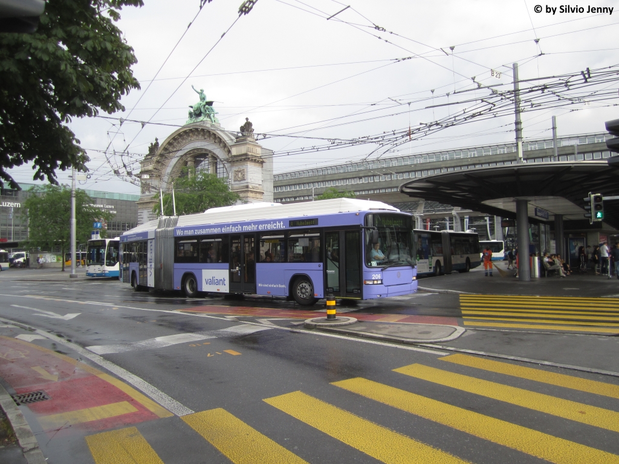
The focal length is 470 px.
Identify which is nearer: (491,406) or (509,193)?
(491,406)

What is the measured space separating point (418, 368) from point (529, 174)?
578 inches

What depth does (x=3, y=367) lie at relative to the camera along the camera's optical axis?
25.6 feet

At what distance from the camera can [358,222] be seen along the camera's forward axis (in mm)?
13586

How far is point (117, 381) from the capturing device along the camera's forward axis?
6734 millimetres

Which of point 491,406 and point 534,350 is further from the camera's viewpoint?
point 534,350

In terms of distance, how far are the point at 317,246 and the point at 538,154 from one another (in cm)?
5909

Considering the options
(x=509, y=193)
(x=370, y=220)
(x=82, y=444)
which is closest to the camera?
(x=82, y=444)

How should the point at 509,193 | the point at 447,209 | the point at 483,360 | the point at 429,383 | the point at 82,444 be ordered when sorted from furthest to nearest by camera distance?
the point at 447,209
the point at 509,193
the point at 483,360
the point at 429,383
the point at 82,444

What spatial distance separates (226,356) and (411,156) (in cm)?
6937

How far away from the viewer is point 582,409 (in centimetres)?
507

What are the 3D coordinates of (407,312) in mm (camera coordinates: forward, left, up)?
(13422, -2819, -2299)

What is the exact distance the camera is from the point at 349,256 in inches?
541

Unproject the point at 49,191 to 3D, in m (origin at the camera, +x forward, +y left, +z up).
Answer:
(50.97, 28.36, 4.38)

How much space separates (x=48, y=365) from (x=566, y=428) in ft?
25.3

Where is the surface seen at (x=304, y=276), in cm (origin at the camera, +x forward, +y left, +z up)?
(1490, 16, -142)

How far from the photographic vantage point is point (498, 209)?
30.1 meters

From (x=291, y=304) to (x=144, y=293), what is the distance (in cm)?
999

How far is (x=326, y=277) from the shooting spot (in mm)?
14227

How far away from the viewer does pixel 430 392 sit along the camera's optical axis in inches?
227

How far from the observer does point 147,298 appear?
64.2 ft

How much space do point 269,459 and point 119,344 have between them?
21.5ft

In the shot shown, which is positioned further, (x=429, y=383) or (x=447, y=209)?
(x=447, y=209)
